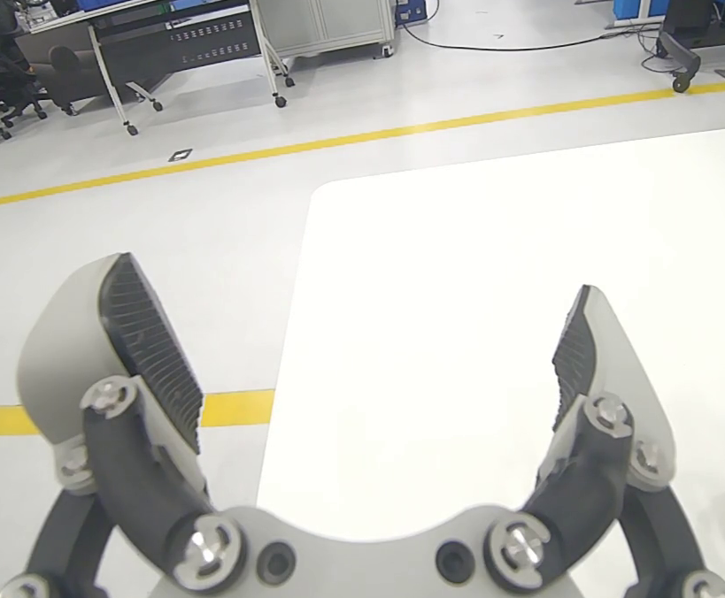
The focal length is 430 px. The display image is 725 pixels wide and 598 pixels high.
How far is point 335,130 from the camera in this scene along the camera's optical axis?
2.265 m

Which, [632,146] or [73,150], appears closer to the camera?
[632,146]

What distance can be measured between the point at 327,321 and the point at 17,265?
224.2cm

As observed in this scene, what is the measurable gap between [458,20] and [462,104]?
5.177ft

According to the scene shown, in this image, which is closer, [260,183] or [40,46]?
[260,183]

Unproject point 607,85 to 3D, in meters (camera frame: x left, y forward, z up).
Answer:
(-1.277, 2.044, 1.110)

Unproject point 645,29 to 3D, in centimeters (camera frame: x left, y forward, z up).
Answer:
(-179.9, 242.0, 170.6)

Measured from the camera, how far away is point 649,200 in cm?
39.5

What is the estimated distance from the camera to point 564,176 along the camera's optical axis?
44.0 cm

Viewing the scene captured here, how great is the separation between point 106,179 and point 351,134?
1.448 meters

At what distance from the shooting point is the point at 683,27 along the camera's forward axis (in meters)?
1.883

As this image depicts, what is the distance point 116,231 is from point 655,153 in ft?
7.095

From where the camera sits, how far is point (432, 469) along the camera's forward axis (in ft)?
0.923

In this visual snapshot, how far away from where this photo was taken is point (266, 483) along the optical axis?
0.298 m

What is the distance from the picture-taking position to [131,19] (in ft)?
8.340

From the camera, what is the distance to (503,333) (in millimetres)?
334
